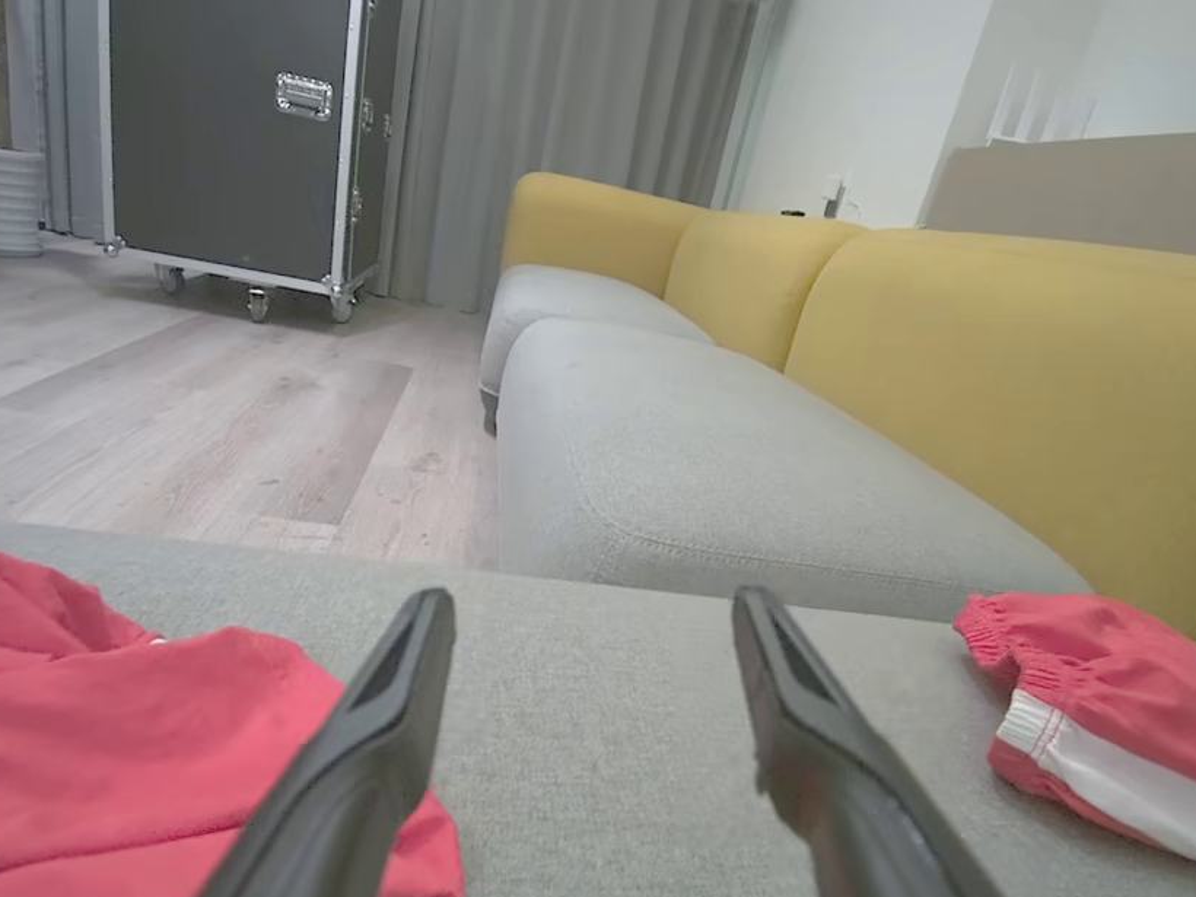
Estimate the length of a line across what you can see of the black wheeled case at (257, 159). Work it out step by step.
True span ≈ 72.1 cm
Endpoints: (113, 158), (362, 160)
Apparent span = √((362 - 113)² + (160 - 158)²) = 249 px
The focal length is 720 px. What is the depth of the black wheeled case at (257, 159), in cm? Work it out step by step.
Distance = focal length · true span / apparent span = 720 · 72.1 / 249 = 208.5 cm
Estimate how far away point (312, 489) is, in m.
1.268
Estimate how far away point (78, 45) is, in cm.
262.0
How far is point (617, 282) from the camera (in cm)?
246.7
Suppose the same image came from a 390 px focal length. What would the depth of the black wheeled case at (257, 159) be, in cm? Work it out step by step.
Distance = focal length · true span / apparent span = 390 · 72.1 / 249 = 112.9 cm
